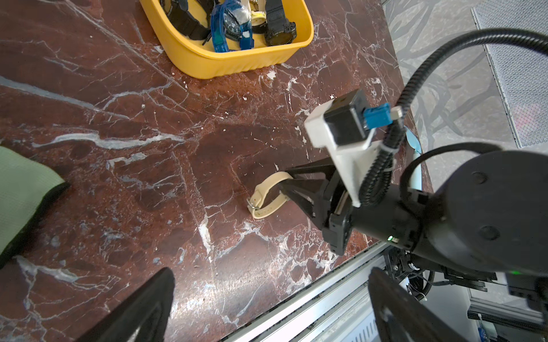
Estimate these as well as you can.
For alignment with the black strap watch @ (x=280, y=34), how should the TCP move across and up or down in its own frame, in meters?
0.013 metres right, 0.130 metres up

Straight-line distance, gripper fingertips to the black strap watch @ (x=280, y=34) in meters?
Approximately 0.333 metres

